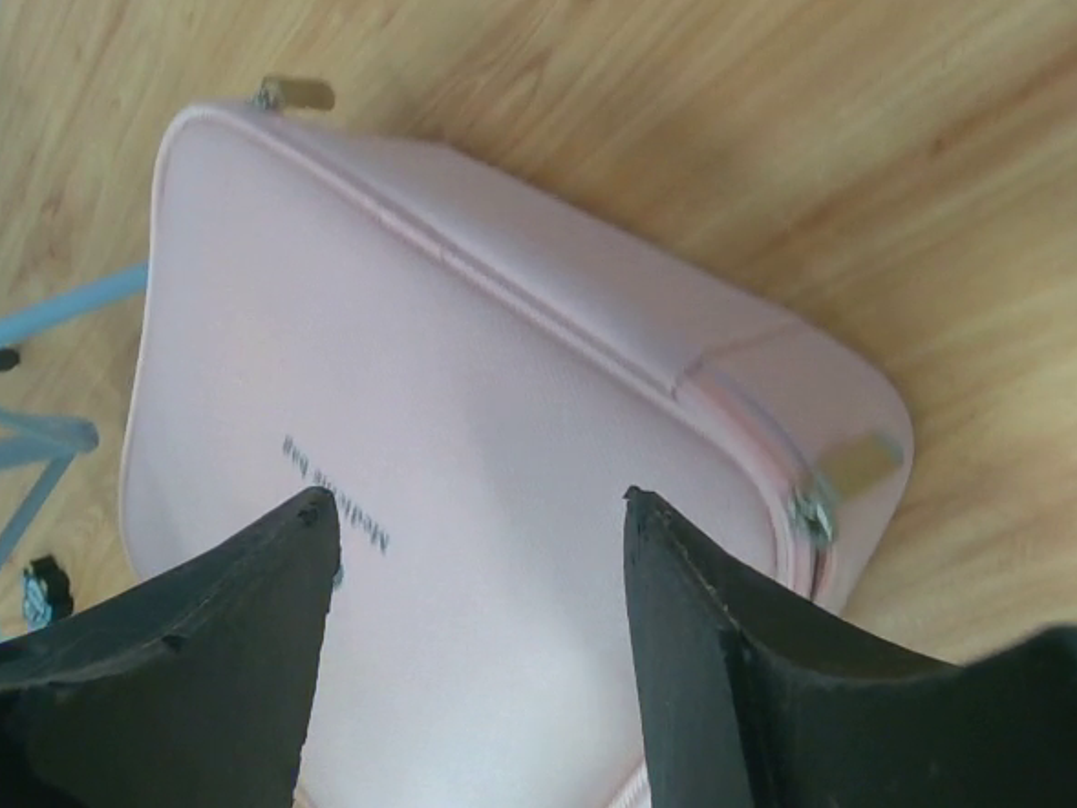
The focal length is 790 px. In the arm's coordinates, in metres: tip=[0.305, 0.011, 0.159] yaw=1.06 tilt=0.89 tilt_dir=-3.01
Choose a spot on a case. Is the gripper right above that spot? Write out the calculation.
Case: pixel (432, 351)
Going straight down, the gripper lands at: (605, 452)
Error right in the picture ~ -0.053 m
Error up in the picture ~ 0.021 m
Picture right, in the arm's axes = (cos(yaw), sin(yaw)) = (cos(1.06), sin(1.06)) = (0.489, 0.872)
Picture up, in the arm's axes = (-sin(yaw), cos(yaw)) = (-0.872, 0.489)
Move = error right * picture right + error up * picture up = -0.053 * (0.489, 0.872) + 0.021 * (-0.872, 0.489) = (-0.044, -0.036) m
Goal = tip + move = (0.305, 0.011) + (-0.044, -0.036) = (0.261, -0.025) m
Distance to move = sqrt((-0.044)**2 + (-0.036)**2) = 0.057 m
Lined up (within 0.02 m)? 0.057 >= 0.02, so no
